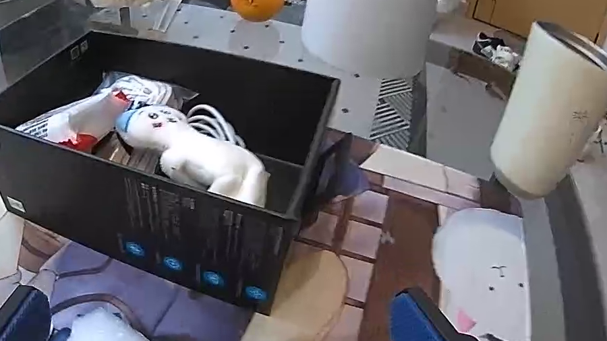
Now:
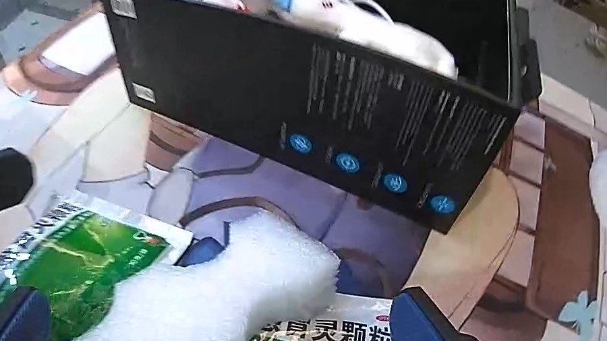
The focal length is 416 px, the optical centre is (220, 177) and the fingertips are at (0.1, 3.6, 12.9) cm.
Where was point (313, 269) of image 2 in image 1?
out of view
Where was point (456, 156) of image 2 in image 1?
[252, 257]
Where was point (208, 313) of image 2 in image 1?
out of view
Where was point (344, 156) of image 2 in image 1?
[169, 259]
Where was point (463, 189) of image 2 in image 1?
[268, 281]
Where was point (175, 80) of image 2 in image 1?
[35, 197]
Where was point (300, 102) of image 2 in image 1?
[125, 218]
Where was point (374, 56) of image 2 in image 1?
[169, 185]
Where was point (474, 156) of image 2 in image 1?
[268, 256]
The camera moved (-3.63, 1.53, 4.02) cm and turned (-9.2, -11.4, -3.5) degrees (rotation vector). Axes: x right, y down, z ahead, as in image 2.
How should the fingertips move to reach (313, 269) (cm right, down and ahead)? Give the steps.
In image 1: out of view, so can't triangulate
Depth ≈ 12.8 cm
Right of the camera ≈ 3.0 cm
Down from the camera ≈ 2.9 cm
From the fingertips = (right, down, depth) − fingertips = (3.0, 2.9, 12.8) − (0.1, 3.6, 12.9) = (2.9, -0.7, -0.1) cm
Between the fingers? maybe
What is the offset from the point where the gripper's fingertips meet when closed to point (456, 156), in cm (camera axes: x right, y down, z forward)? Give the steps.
In image 1: (252, 257)
Lens distortion: too large to triangulate
Depth ≈ 12.9 cm
Right of the camera ≈ 8.3 cm
Down from the camera ≈ -0.7 cm
From the fingertips = (right, down, depth) − fingertips = (8.3, -0.7, 12.9) − (0.1, 3.6, 12.9) = (8.2, -4.3, 0.0) cm
Between the fingers? no
